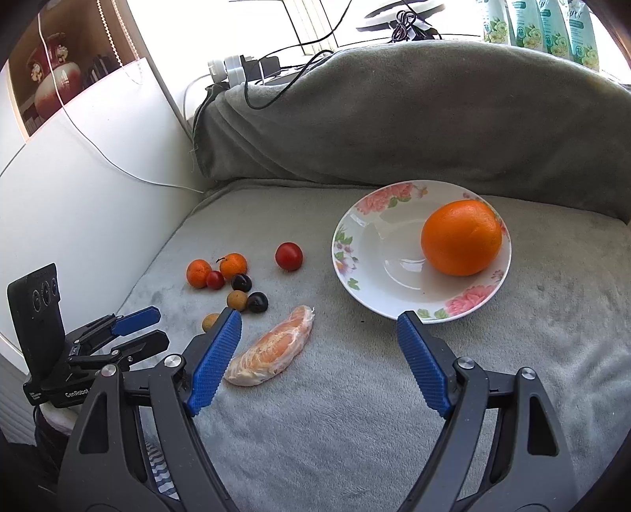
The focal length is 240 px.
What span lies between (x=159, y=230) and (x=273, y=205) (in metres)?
0.27

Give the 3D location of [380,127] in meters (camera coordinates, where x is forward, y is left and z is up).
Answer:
(0.254, -0.074, 0.143)

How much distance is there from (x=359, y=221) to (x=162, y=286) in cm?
32.4

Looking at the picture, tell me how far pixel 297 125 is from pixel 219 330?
0.29 metres

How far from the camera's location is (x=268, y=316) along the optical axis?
245 millimetres

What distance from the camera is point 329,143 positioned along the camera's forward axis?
306 millimetres

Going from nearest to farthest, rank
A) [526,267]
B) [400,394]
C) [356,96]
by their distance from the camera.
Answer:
[400,394] → [526,267] → [356,96]

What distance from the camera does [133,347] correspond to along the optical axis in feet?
0.45

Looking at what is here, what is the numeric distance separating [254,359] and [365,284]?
11.7cm

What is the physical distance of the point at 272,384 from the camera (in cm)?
18.9

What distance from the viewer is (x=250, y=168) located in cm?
43.6

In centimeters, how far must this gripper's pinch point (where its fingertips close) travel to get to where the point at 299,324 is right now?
8.7

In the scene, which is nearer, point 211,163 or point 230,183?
point 211,163

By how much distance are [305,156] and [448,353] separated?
0.34m

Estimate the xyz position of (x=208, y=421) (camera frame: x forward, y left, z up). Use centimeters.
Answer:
(17.2, 10.4, -16.5)

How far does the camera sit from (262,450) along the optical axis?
145 millimetres

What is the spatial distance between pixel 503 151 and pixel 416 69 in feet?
0.45

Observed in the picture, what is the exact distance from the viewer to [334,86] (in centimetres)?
23.6

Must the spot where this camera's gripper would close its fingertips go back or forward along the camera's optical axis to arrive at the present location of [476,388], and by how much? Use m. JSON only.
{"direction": "back", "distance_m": 0.075}

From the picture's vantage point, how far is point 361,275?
0.22 meters

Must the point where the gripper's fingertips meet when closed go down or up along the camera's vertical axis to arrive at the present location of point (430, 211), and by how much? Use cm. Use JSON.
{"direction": "up", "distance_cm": 8.0}

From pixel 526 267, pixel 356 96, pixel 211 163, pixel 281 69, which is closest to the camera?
pixel 526 267

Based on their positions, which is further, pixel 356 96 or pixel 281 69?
pixel 281 69

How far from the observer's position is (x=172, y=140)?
0.42 m

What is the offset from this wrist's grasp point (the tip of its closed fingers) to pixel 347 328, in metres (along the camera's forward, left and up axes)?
(0.079, -0.026, -0.035)

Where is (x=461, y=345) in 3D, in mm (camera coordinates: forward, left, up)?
(161, -117, -78)
